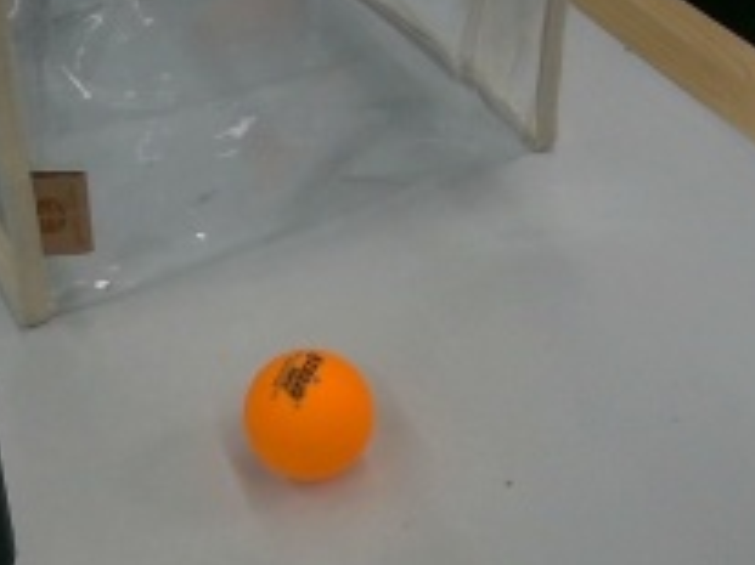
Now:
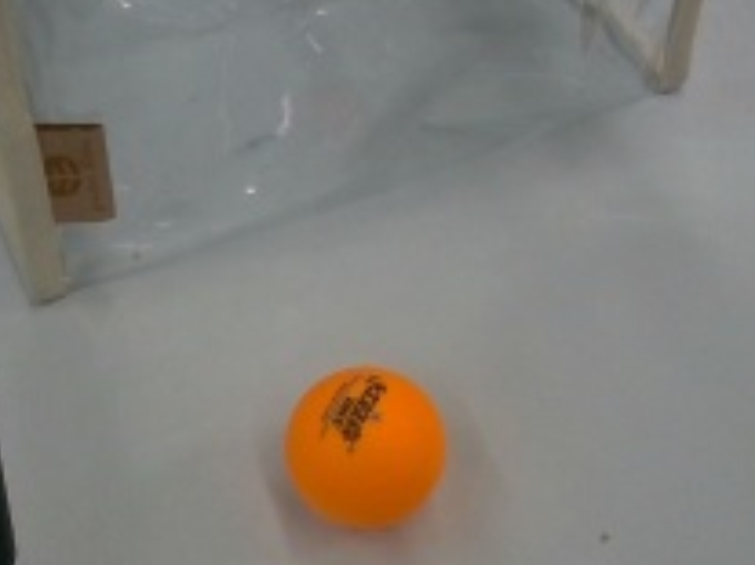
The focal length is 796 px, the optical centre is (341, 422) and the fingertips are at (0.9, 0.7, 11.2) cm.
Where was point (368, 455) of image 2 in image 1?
[311, 410]
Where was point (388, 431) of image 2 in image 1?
[326, 392]
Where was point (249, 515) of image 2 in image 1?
[215, 482]
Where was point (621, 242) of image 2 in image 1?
[511, 263]
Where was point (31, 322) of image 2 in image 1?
[21, 343]
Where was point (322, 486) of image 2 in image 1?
[275, 442]
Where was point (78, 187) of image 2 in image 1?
[63, 225]
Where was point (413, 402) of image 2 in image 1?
[346, 372]
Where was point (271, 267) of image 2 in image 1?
[224, 291]
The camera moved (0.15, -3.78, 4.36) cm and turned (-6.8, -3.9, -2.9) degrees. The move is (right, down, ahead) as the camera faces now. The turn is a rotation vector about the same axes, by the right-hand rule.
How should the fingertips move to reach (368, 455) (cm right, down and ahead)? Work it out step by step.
Match in image 1: (311, 410)
Lens distortion: small
Corrected for the turn = (311, 410) rotated by (6.8, 3.9, 2.9) degrees = (368, 315)
Shift in y = 315 − 455 = -140 px
Pixels from centre = 315 − 422 = -107 px
Depth = (focal length × move down − pixels from centre × move ahead) / shift = (796 × (-3.78) − (-107) × 4.36) / (-140) = (-3008.88 − (-466.52)) / (-140) = -2542.36 / (-140) = 18.2 cm
Right of the camera = (x − centre x) × depth / focal length = (368 − 341) × 18.2 / 796 = 0.6 cm
Down from the camera = (y − centre y) × depth / focal length = (455 − 422) × 18.2 / 796 = 0.8 cm
From the fingertips = (right, down, depth) − fingertips = (0.6, 0.8, 18.2) − (0.9, 0.7, 11.2) = (-0.3, 0.1, 7.0) cm
If I closed now, would that point be between the fingertips? no
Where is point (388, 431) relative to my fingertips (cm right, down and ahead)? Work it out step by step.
Match in image 1: (326, 392)
Lens distortion: small
Corrected for the turn = (326, 392) rotated by (6.8, 3.9, 2.9) degrees = (384, 297)
Shift in y = 297 − 431 = -134 px
Pixels from centre = 297 − 422 = -125 px
Depth = (focal length × move down − pixels from centre × move ahead) / shift = (796 × (-3.78) − (-125) × 4.36) / (-134) = (-3008.88 − (-545)) / (-134) = -2463.88 / (-134) = 18.4 cm
Right of the camera = (x − centre x) × depth / focal length = (388 − 341) × 18.4 / 796 = 1.1 cm
Down from the camera = (y − centre y) × depth / focal length = (431 − 422) × 18.4 / 796 = 0.2 cm
From the fingertips = (right, down, depth) − fingertips = (1.1, 0.2, 18.4) − (0.9, 0.7, 11.2) = (0.2, -0.5, 7.2) cm
If I closed now, would that point be between the fingertips? no
